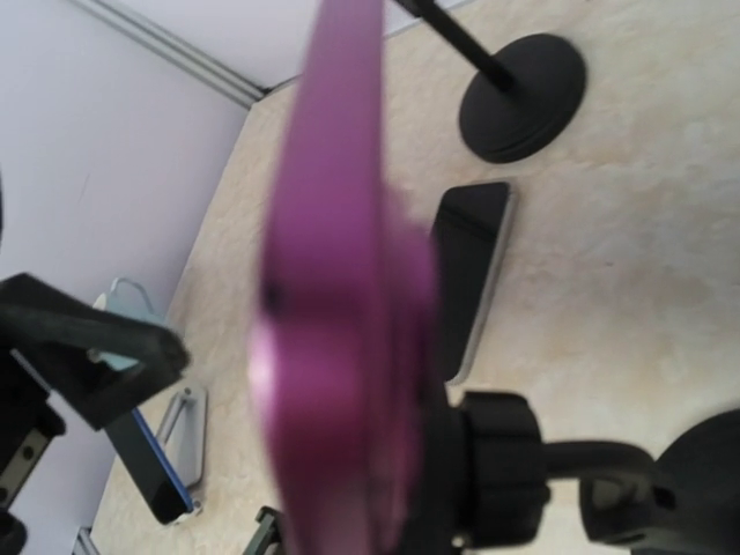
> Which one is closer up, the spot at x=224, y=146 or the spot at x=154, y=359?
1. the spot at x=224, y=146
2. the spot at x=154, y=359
2
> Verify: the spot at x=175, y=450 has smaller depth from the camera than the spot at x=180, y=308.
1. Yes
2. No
1
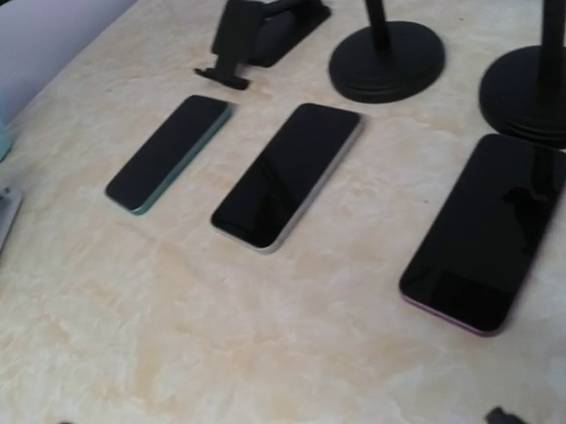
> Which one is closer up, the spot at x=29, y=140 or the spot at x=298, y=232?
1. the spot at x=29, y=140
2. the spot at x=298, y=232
2
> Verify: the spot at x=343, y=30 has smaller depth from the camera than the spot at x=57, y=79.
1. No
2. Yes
2
